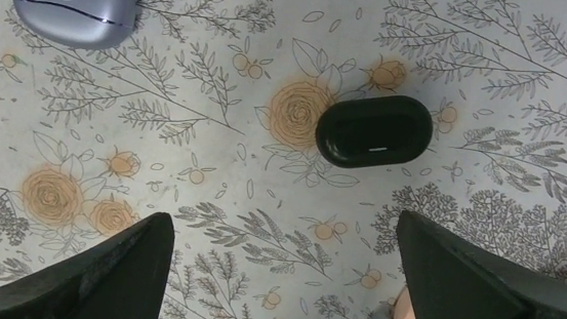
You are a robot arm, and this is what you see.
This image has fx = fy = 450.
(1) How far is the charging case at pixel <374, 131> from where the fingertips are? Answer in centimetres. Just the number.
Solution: 11.9
